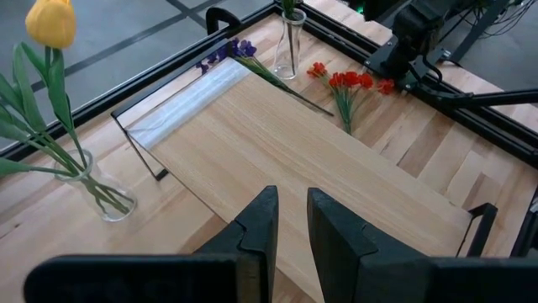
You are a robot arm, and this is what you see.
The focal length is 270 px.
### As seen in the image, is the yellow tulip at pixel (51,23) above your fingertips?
yes

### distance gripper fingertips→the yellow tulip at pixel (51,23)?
~26.1 centimeters

